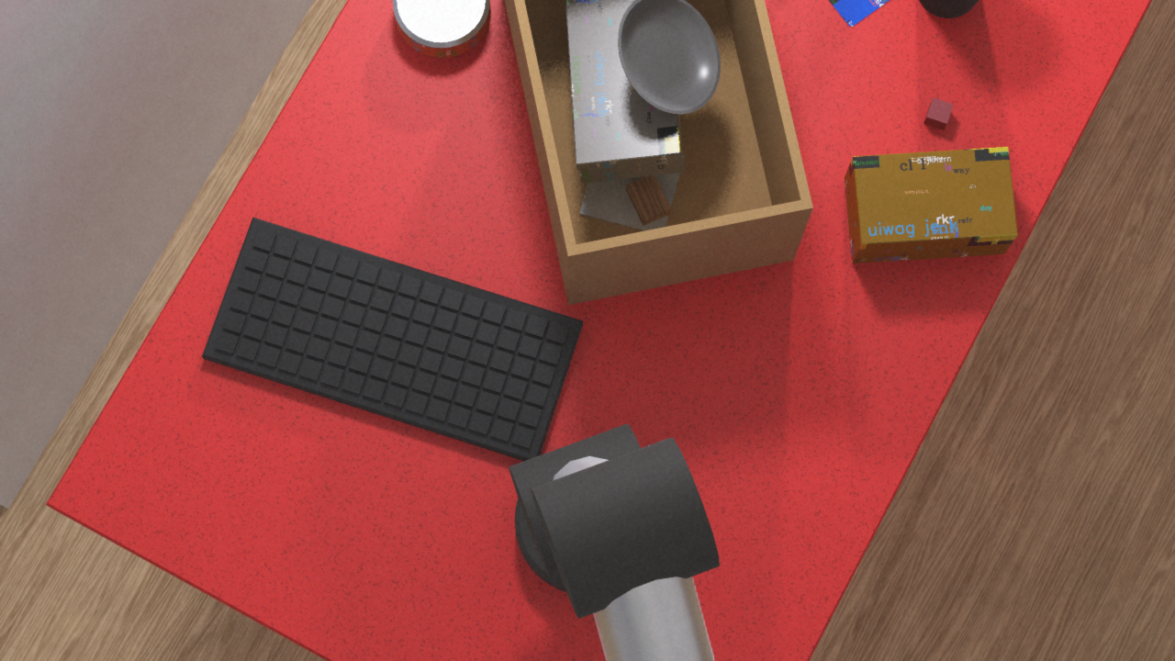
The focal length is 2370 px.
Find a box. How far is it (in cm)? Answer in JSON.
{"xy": [930, 205], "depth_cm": 200.1}
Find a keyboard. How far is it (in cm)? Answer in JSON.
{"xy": [393, 340], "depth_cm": 202.3}
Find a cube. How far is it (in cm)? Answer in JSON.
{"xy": [938, 114], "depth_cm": 206.8}
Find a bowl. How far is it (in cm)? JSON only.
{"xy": [669, 54], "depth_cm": 199.8}
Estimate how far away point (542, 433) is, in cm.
200.9
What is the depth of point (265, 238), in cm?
204.2
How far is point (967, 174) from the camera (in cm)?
200.7
